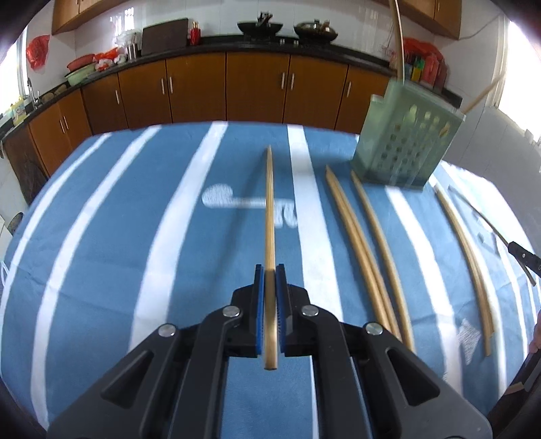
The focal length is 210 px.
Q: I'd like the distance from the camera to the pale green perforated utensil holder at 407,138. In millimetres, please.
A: Depth: 194 mm.
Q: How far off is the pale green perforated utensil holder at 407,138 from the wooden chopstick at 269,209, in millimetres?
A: Estimated: 190 mm.
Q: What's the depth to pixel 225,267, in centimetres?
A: It's about 15.7 cm away.
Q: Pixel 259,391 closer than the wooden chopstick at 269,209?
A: yes
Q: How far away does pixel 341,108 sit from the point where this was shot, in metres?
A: Approximately 1.188 m.
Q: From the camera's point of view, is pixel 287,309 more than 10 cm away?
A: no
